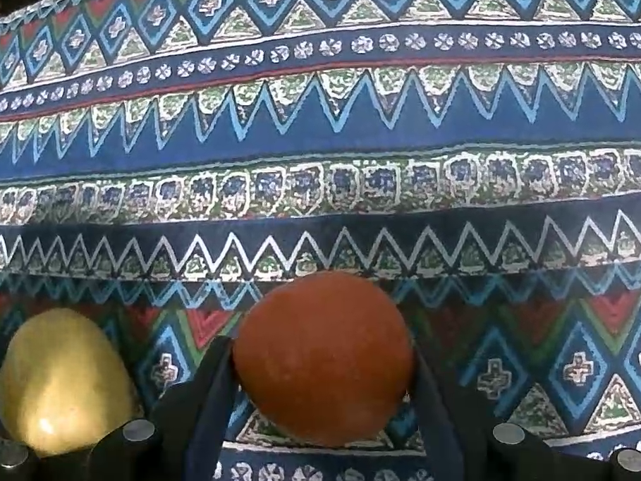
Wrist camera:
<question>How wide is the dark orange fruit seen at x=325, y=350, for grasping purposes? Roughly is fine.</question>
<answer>4 cm</answer>
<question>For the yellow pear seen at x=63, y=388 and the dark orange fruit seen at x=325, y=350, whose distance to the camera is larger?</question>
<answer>the yellow pear</answer>
